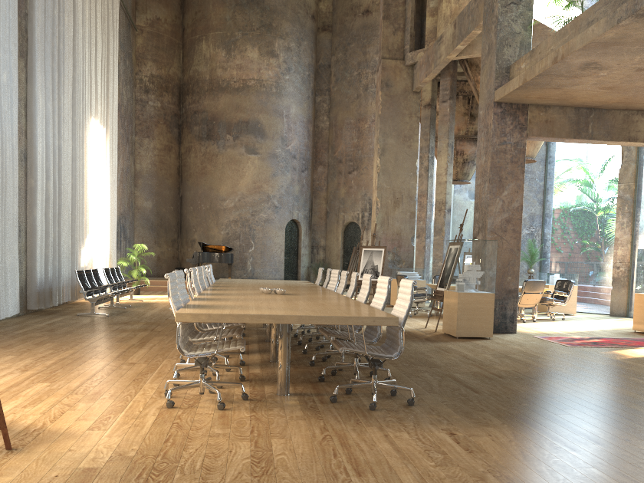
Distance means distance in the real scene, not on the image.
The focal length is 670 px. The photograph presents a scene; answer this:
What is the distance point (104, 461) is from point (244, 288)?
16.4ft

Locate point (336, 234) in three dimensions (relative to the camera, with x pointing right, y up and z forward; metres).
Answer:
(0.57, 0.25, 25.84)

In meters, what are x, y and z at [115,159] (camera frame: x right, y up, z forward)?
(-5.94, 2.31, 19.84)

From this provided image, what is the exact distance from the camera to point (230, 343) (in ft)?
17.6

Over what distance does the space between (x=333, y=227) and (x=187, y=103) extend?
699 cm

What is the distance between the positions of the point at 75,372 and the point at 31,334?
333 centimetres

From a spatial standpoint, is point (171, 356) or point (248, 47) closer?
point (171, 356)

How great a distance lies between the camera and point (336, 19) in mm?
26471

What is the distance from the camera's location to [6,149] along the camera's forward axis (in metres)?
10.9

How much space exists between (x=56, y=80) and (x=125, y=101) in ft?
28.8

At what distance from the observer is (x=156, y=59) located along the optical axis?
81.1ft

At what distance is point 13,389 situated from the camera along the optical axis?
5559 mm

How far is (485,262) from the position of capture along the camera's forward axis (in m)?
57.5

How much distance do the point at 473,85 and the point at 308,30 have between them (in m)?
11.0

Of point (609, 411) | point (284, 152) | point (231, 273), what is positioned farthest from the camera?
point (284, 152)

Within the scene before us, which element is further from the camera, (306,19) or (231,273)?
(306,19)

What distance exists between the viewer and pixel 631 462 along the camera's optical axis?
392cm

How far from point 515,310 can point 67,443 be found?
8.82m

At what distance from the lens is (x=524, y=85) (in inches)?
407

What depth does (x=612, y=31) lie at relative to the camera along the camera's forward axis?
790 centimetres

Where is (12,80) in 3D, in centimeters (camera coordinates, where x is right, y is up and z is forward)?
(-498, 257, 1128)

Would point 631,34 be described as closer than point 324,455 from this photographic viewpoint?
No

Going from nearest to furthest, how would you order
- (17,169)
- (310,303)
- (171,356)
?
(310,303) → (171,356) → (17,169)
